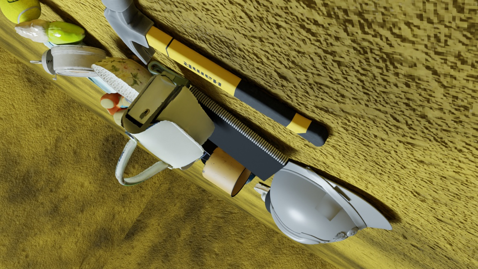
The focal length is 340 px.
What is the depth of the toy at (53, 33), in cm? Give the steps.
Endpoints: (14, 28), (84, 34)
Physical size ~ 13.5 cm
Size in pixels = sqrt((84 - 14)**2 + (34 - 28)**2) = 70 px
Depth = focal length * physical size / size in pixels = 340 * 13.5 / 70 = 65.6 cm
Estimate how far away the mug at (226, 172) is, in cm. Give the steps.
Endpoints: (207, 159), (244, 185)
Physical size ~ 11.0 cm
Size in pixels = sqrt((244 - 207)**2 + (185 - 159)**2) = 45 px
Depth = focal length * physical size / size in pixels = 340 * 11.0 / 45 = 83.1 cm
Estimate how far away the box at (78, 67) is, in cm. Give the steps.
Endpoints: (43, 67), (116, 91)
Physical size ~ 18.4 cm
Size in pixels = sqrt((116 - 43)**2 + (91 - 67)**2) = 77 px
Depth = focal length * physical size / size in pixels = 340 * 18.4 / 77 = 81.2 cm
